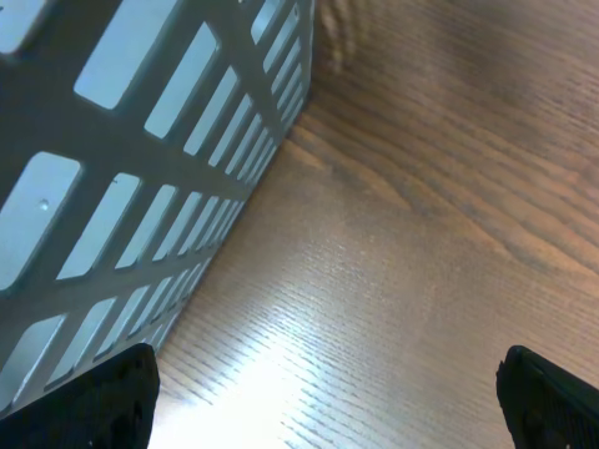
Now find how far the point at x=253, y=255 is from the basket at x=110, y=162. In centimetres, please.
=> about 19.2 cm
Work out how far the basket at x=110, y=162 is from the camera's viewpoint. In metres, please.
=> about 0.092 m
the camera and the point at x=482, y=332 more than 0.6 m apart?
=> nope
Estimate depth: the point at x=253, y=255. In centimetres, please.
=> about 28.0 cm
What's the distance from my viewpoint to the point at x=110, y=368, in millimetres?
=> about 83 mm
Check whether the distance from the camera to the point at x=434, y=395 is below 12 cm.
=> nope
